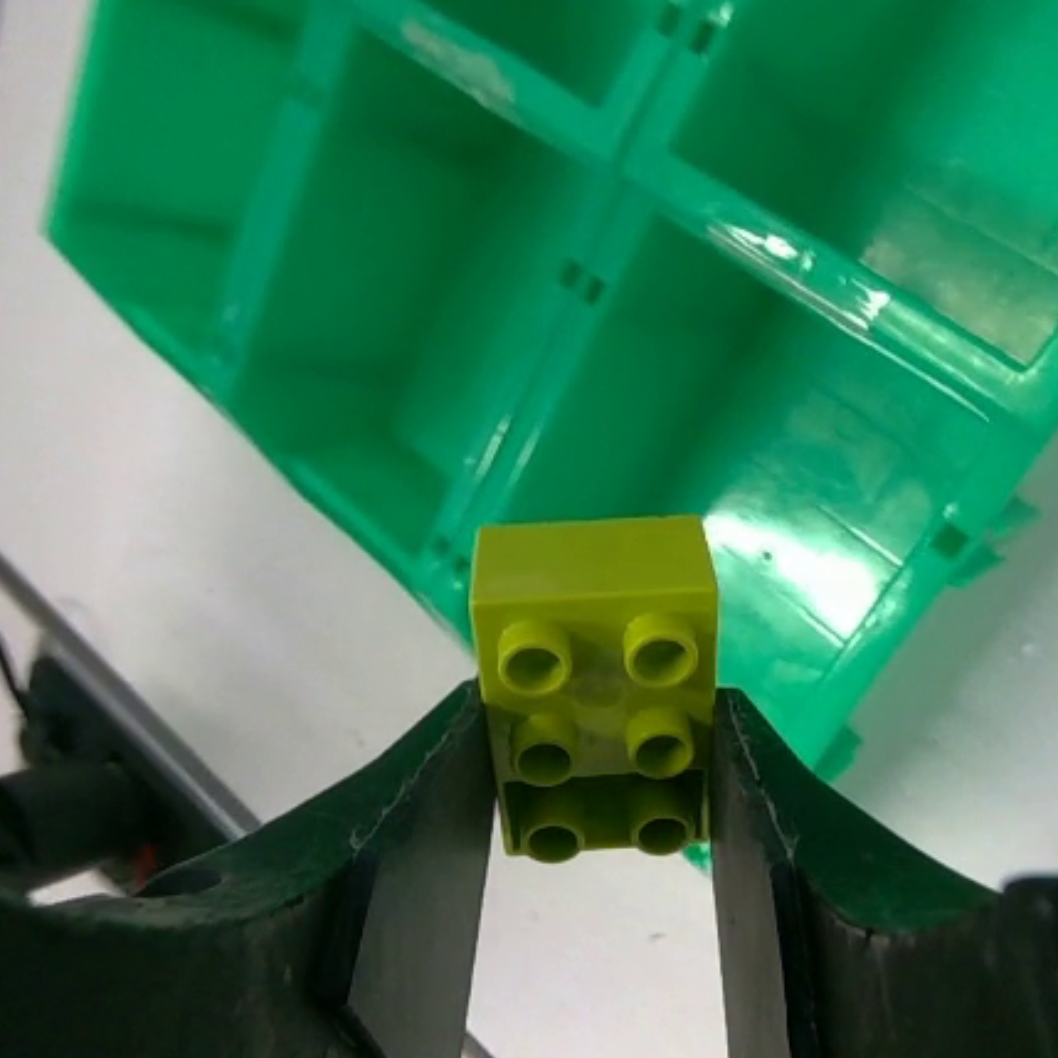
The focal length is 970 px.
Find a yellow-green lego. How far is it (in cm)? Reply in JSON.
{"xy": [595, 615], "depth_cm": 12.3}
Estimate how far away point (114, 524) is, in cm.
51.9
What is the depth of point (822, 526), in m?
0.307
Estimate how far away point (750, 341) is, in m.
0.309
